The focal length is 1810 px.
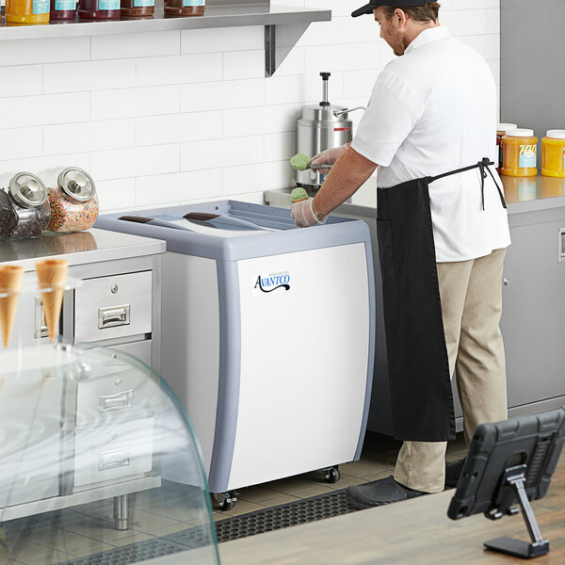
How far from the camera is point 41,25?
5191 mm

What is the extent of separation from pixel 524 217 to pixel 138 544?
13.5ft

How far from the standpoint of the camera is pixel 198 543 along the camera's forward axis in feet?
8.20

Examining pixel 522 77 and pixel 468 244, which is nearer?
pixel 468 244

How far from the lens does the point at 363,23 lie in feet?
23.4

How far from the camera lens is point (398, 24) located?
5.47 m

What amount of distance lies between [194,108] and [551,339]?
159 cm

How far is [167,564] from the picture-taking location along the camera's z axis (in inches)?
97.7

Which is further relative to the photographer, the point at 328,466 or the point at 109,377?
the point at 328,466

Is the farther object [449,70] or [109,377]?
[449,70]

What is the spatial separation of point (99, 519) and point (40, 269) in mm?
379

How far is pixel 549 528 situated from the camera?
2.82 m

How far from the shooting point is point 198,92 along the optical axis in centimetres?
644

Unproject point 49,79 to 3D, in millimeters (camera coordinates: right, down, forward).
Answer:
(-753, -656, 5850)

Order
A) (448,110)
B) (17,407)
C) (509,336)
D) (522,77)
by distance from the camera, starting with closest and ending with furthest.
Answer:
(17,407), (448,110), (509,336), (522,77)

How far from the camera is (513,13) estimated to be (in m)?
7.82

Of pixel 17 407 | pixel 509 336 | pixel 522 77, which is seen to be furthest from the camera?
pixel 522 77

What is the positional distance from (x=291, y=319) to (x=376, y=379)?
956 millimetres

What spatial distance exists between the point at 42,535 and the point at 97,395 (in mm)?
242

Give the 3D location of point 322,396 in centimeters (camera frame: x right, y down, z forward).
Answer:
(13, 37, 579)

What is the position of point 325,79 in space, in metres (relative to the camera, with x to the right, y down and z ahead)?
(0.16, -0.75, 6.70)

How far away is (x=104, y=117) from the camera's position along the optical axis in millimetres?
6089

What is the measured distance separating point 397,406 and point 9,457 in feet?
11.1
